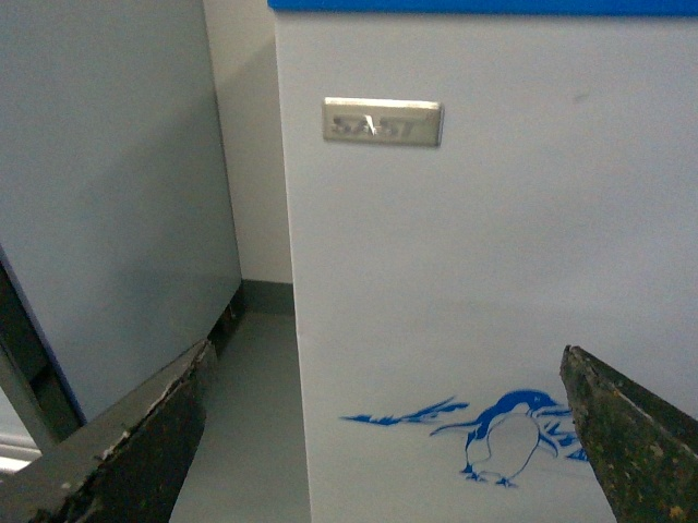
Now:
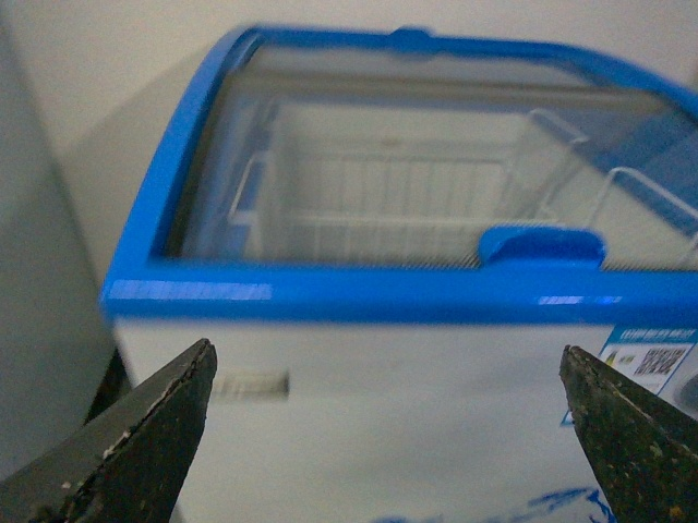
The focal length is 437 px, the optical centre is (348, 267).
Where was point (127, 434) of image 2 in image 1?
on the gripper
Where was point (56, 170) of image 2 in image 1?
[226, 170]
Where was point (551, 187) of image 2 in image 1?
out of view
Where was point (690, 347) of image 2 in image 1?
out of view
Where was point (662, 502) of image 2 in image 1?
on the gripper
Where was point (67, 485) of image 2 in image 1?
on the gripper
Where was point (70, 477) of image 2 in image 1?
on the gripper
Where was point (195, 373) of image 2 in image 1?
on the gripper
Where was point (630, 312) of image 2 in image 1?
out of view
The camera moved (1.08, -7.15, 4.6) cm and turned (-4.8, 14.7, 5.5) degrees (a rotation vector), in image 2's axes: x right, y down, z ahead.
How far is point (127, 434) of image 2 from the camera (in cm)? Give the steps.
Same point in image 1: it moves with the camera, so can't triangulate
Estimated depth ≈ 6.8 cm
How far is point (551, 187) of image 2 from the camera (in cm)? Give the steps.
Same point in image 1: out of view, so can't triangulate
Estimated depth ≈ 65.4 cm
